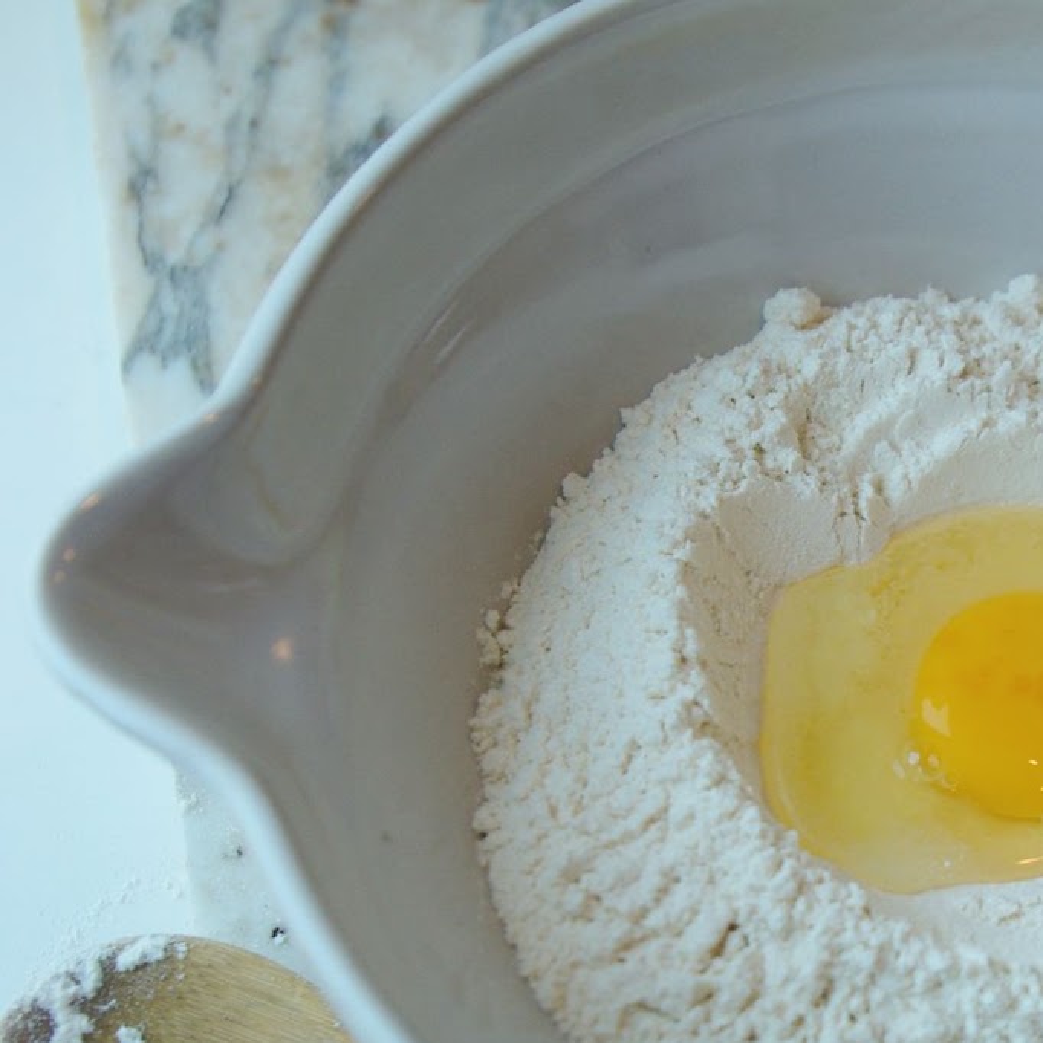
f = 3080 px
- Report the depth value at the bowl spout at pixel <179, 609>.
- Depth: 18.7 in.
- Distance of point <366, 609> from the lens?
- 20.0 in or so.
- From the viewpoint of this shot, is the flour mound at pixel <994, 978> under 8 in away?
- No.
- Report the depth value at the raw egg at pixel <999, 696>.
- Maybe 21.5 in.
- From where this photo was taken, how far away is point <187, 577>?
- Looks like 18.8 in.
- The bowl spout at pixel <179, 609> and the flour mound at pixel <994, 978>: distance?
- Close to 5.6 in.
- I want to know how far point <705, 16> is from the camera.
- The depth is 20.9 in.
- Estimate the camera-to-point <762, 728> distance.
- That's 21.6 in.
